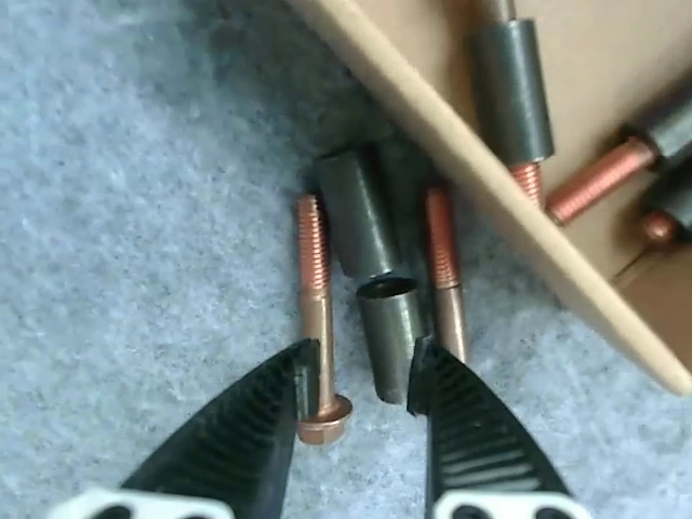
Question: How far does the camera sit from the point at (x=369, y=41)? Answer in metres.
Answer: 0.084

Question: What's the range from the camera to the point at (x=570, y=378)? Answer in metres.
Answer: 0.160

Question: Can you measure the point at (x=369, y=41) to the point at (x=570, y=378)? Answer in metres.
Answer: 0.127

